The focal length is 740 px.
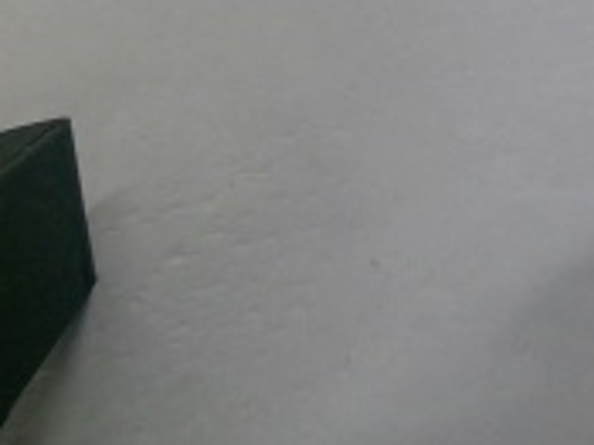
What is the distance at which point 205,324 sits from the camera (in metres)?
0.100

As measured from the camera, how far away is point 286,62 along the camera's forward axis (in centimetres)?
11.2

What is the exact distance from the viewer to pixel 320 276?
101 millimetres

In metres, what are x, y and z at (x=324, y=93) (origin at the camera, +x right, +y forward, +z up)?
(0.004, 0.110, 0.019)

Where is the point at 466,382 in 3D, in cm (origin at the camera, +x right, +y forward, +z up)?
(2.2, 9.4, -2.0)

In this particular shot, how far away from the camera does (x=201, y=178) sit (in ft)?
0.351

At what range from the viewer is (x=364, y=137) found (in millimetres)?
107

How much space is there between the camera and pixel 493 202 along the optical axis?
0.102m

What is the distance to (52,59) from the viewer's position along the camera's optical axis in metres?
0.116

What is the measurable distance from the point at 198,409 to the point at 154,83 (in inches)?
1.90

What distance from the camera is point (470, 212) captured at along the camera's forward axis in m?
0.102

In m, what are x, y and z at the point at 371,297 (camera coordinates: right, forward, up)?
(0.010, 0.099, -0.010)

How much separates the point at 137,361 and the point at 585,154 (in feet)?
0.223

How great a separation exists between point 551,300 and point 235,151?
0.049 m

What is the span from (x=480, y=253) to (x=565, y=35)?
3.9 centimetres

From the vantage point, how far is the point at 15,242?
0.079 metres

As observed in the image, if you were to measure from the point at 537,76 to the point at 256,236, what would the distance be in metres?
0.049
